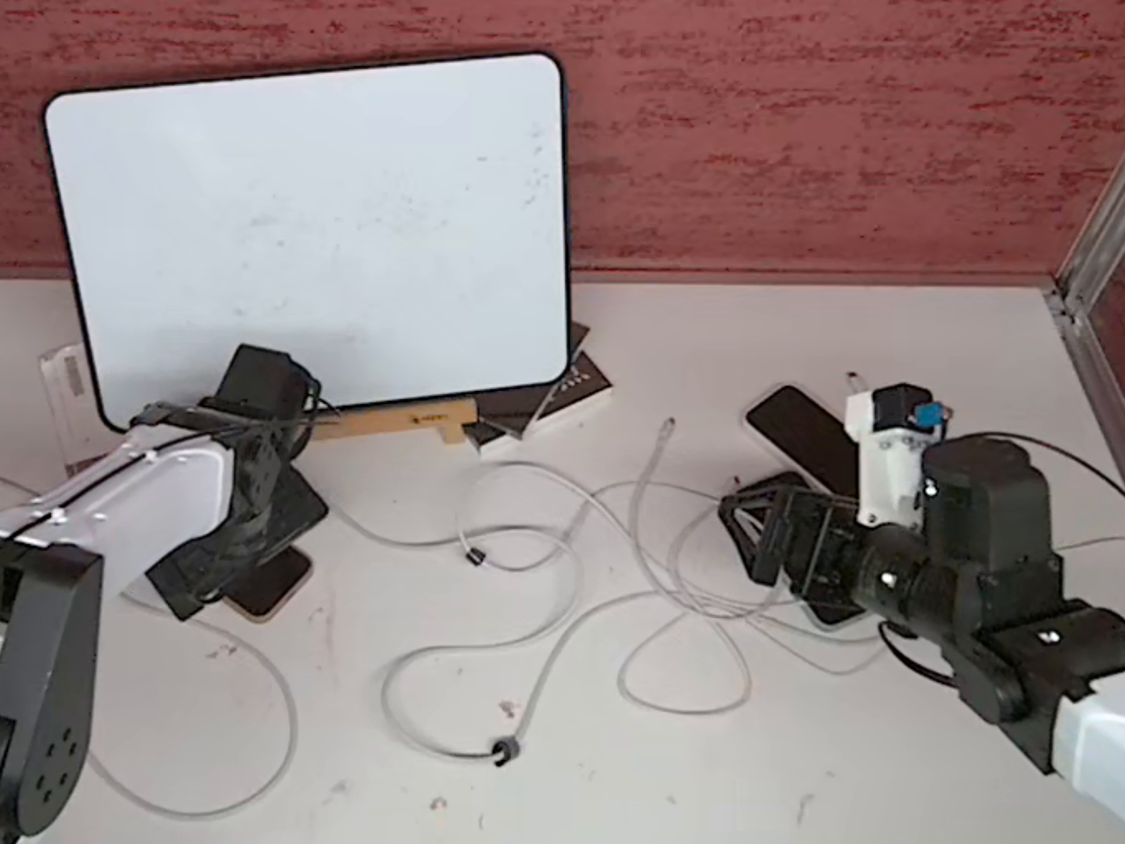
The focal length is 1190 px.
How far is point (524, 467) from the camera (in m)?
1.069
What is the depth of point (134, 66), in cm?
106.9
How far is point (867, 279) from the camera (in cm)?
125.5
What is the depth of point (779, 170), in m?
1.169
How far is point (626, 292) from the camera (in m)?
1.258
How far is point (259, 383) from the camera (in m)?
0.812
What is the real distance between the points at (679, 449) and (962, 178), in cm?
39.8
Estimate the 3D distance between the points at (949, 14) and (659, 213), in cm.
32.0
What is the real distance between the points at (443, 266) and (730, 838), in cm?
50.6
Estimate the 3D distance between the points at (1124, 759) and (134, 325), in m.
0.769
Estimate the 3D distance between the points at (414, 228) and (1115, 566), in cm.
67.3
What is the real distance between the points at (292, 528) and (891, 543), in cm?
42.9
